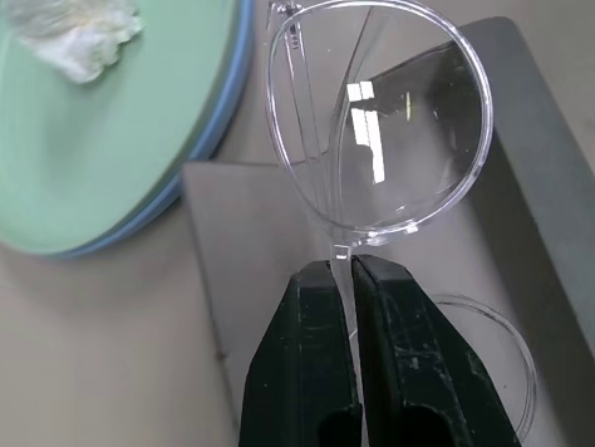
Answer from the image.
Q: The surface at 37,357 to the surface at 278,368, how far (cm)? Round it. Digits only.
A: 21
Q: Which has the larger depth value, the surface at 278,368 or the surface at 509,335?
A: surface at 509,335
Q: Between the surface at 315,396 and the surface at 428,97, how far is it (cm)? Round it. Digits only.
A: 10
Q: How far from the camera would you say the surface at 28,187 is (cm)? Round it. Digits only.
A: 23
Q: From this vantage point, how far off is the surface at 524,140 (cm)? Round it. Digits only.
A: 12
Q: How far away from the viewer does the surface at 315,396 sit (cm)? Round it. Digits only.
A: 6
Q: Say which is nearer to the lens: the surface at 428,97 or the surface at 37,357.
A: surface at 428,97
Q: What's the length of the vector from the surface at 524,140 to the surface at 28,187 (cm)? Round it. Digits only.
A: 21
